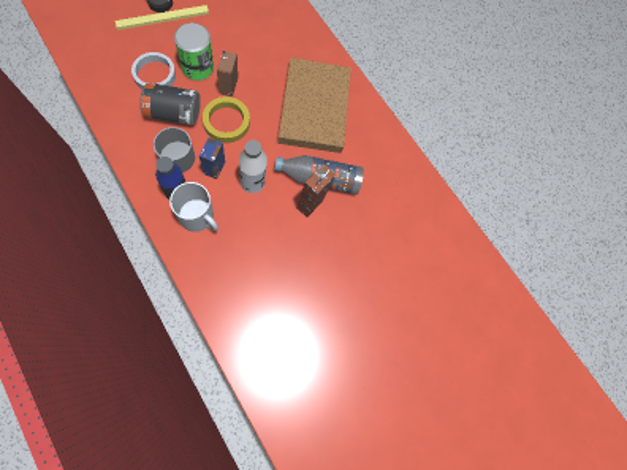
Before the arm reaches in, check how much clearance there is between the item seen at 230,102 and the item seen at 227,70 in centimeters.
1.5 cm
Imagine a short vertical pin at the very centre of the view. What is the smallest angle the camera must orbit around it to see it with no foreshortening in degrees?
74°
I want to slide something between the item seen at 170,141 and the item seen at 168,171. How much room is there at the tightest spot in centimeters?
1.7 cm
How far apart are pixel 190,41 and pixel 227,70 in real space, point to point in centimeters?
9.4 cm
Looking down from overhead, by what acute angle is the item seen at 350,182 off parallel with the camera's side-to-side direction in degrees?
10°
